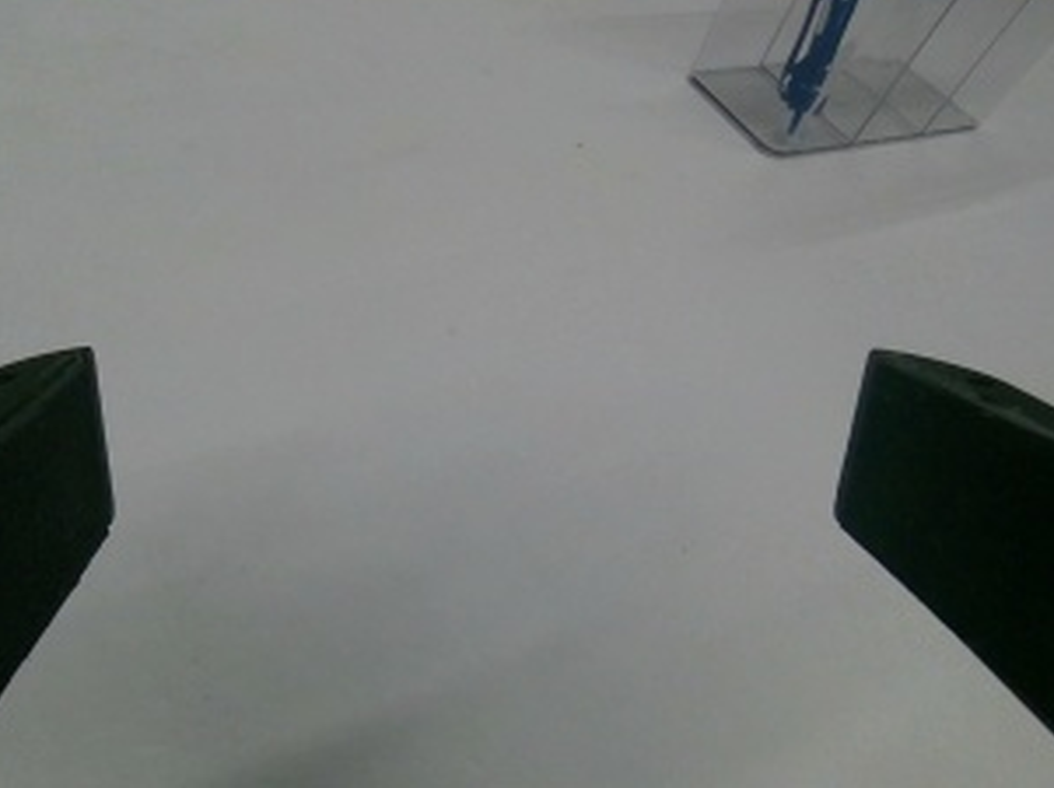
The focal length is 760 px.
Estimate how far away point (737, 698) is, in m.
0.155
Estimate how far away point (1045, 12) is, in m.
0.282
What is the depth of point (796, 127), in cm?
28.1
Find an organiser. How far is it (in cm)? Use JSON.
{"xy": [852, 54], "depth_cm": 26.0}
